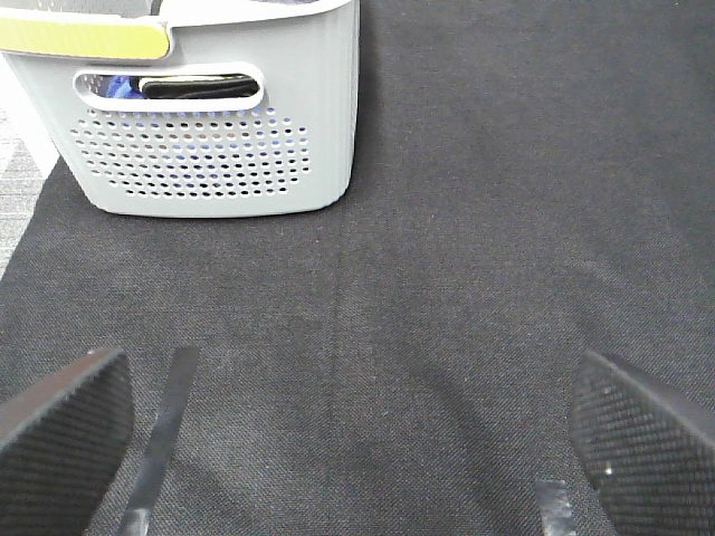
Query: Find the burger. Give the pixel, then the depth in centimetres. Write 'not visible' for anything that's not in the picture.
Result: not visible
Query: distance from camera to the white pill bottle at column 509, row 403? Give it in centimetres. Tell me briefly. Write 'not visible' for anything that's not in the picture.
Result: not visible
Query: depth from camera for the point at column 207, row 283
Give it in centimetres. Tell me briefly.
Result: Roughly 43.0 centimetres from the viewpoint.
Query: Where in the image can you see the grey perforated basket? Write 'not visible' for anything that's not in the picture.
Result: column 213, row 134
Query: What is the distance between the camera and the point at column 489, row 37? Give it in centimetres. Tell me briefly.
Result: Around 62.2 centimetres.
